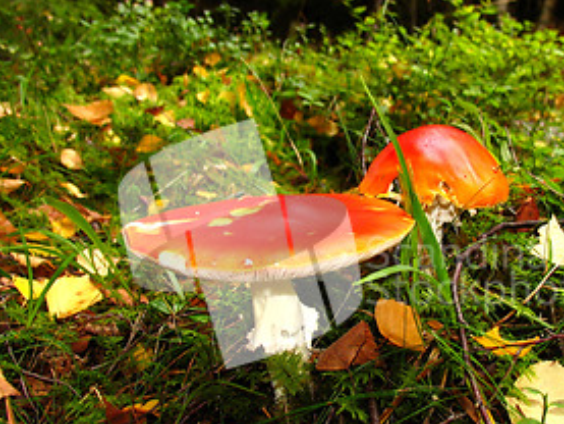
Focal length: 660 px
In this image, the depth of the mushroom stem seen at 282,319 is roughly 13 inches.
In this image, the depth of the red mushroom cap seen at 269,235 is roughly 11 inches.
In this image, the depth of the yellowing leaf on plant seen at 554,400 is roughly 12 inches.
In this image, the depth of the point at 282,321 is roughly 13 inches.
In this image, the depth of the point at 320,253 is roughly 11 inches.
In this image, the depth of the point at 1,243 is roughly 16 inches.
